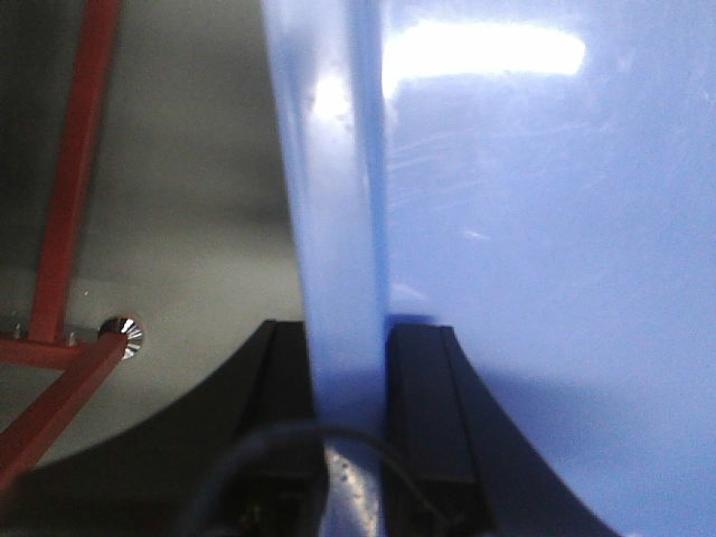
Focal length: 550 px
Which lies at a shorter distance from the camera: the surface at (499,397) or the surface at (376,323)? -> the surface at (376,323)
Find the depth of the surface at (283,446). (in millimeters) -> 78 millimeters
What depth does the camera see the surface at (84,124) at? (in millimeters) -> 964 millimeters
Please estimate how far the surface at (84,124) lies from the surface at (283,446). (in millimeters) -> 1018 millimeters
Looking at this photo, would you say the surface at (172,45) is nearer to the camera than the surface at (693,462)? (Y/N) -> N
